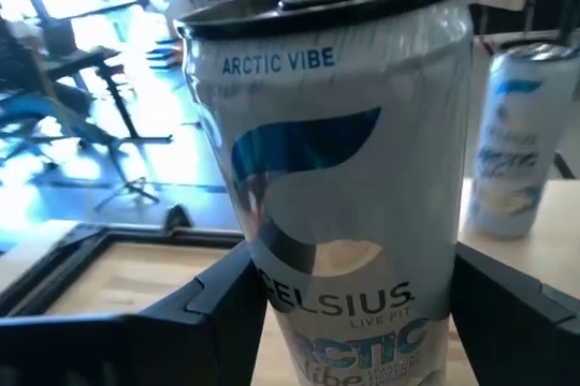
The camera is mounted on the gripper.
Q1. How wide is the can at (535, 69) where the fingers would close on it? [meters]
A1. That'd be about 0.058 m.

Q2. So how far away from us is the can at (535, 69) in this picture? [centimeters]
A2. It's roughly 23.2 cm from the lens.

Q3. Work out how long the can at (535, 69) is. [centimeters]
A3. Roughly 16.0 cm at its longest.

